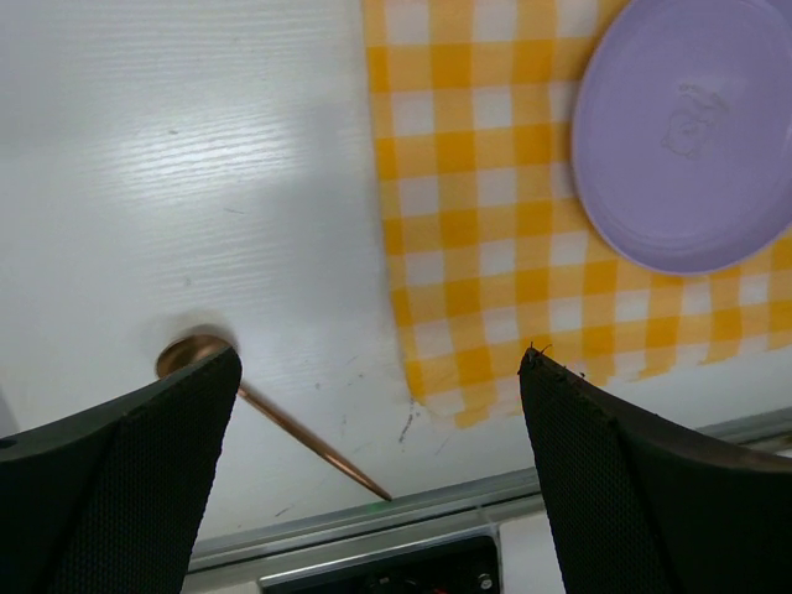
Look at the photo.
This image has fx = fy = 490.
[request] Which way must the plate near (683,118) move to be centred horizontally in the photo, right or left?
[reply] left
[request] Determine if the cloth near (501,266) sits right or left of the copper spoon near (191,349) in the picture.
[reply] right
[request] Moving 400 millimetres along the pointing direction, do the gripper's fingertips overshoot the plate near (683,118)?
[reply] yes
[request] Would advancing the gripper 67 millimetres along its pointing direction leave the fingertips short of the point level with the copper spoon near (191,349)?
[reply] yes
